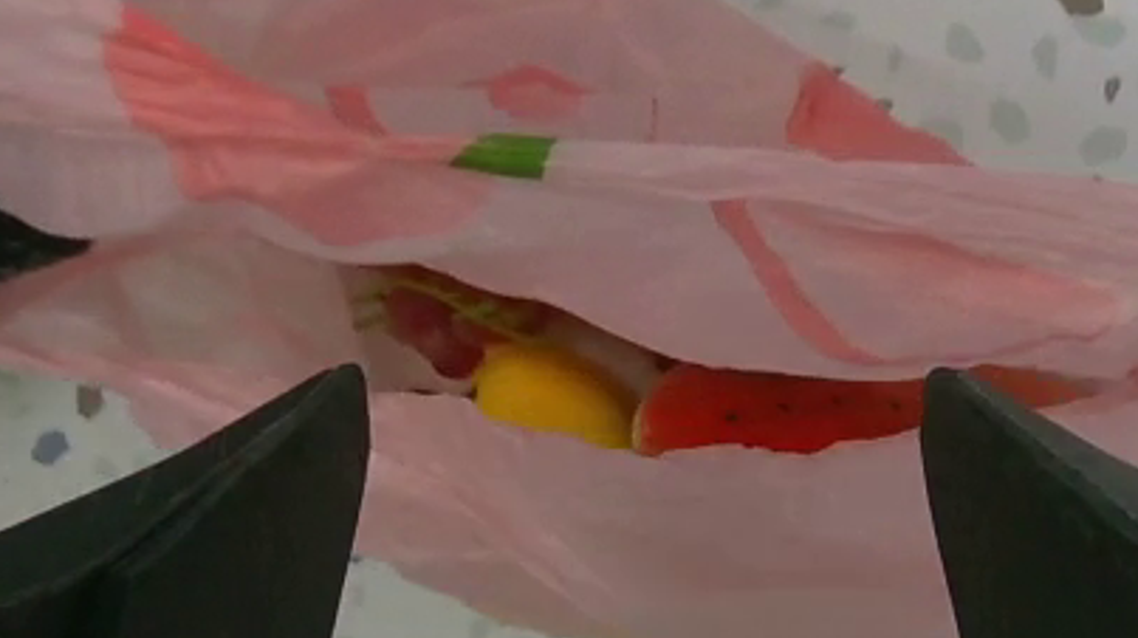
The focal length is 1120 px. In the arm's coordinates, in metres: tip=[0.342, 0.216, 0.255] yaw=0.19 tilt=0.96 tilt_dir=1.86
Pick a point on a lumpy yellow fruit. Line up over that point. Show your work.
Lumpy yellow fruit: at (537, 388)
Going straight down, the gripper lands at: (729, 369)
Offset right in the image ≈ -0.058 m
Offset up in the image ≈ -0.006 m
Image right, in the arm's axes = (cos(yaw), sin(yaw)) = (cos(0.19), sin(0.19)) = (0.982, 0.189)
Image up, in the arm's axes = (-sin(yaw), cos(yaw)) = (-0.189, 0.982)
Move = offset right · image right + offset up · image up = -0.058 · (0.982, 0.189) + (-0.006) · (-0.189, 0.982) = (-0.056, -0.017) m
Target = tip + move = (0.342, 0.216) + (-0.056, -0.017) = (0.286, 0.199) m
Distance to move = √((-0.056)² + (-0.017)²) = 0.059 m
Lined up to begin with (within 0.02 m)? 0.059 ≥ 0.02, so no
